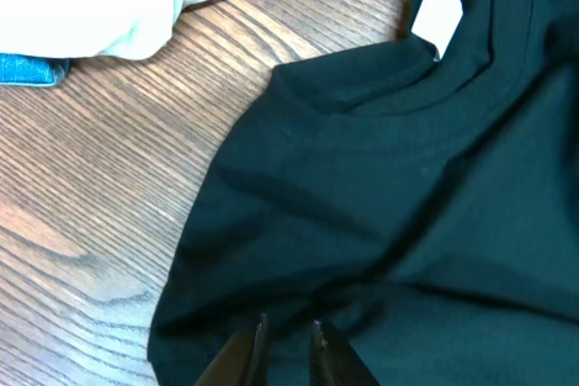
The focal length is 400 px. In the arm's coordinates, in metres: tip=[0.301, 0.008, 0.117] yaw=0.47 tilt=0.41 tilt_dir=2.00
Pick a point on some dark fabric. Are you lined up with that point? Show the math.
Dark fabric: at (440, 204)
Going straight down, the gripper lands at: (286, 246)
Gap right in the image ~ 0.080 m
Gap up in the image ~ 0.023 m
Image right, in the arm's axes = (cos(yaw), sin(yaw)) = (cos(0.47), sin(0.47)) = (0.892, 0.453)
Image up, in the arm's axes = (-sin(yaw), cos(yaw)) = (-0.453, 0.892)
Move = gap right * image right + gap up * image up = 0.080 * (0.892, 0.453) + 0.023 * (-0.453, 0.892) = (0.061, 0.057) m
Goal = tip + move = (0.301, 0.008) + (0.061, 0.057) = (0.362, 0.065) m
Length of the move = sqrt(0.061**2 + 0.057**2) = 0.083 m
Lined up (within 0.02 m)? 0.083 >= 0.02, so no
